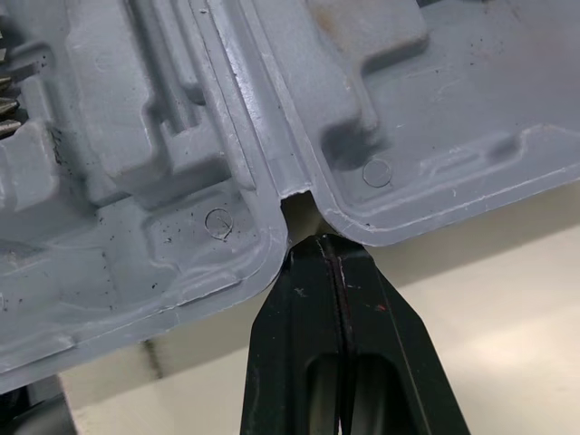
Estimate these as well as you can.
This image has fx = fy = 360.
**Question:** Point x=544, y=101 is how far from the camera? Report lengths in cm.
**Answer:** approx. 9.5 centimetres

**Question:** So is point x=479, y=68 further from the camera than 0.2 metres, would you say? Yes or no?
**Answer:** no

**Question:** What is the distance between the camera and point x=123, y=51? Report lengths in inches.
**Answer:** approx. 3.8 inches

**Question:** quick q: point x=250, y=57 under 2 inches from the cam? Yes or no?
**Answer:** no

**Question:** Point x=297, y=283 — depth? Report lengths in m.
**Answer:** approx. 0.075 metres

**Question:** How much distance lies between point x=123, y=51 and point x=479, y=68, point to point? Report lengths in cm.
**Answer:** approx. 9.9 centimetres

